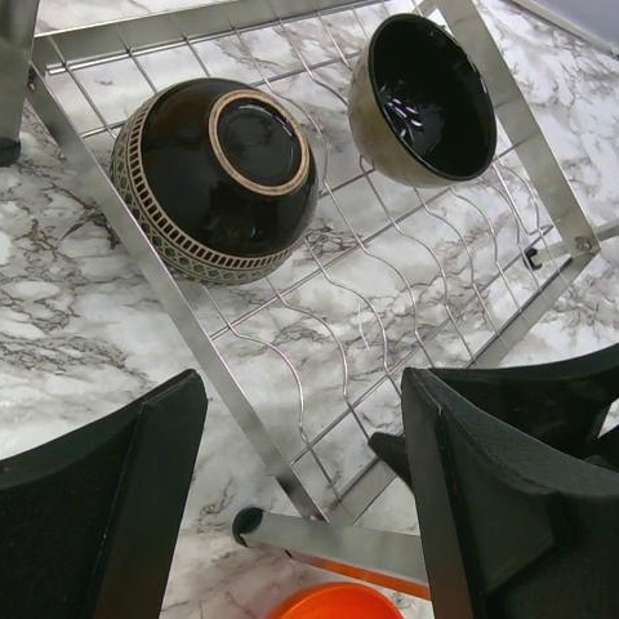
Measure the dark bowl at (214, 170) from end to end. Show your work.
Actual size ~ 10.1 cm
Opposite edges: (163, 91), (279, 265)
Size in pixels = sqrt((279 - 163)**2 + (265 - 91)**2) = 209 px
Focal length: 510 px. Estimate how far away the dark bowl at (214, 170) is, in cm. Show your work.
Depth = focal length * actual size / size in pixels = 510 * 10.1 / 209 = 24.6 cm
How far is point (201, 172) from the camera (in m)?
0.228
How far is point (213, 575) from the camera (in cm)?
29.1
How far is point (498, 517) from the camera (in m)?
0.069
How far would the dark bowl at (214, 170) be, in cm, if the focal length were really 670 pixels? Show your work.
Depth = focal length * actual size / size in pixels = 670 * 10.1 / 209 = 32.4 cm
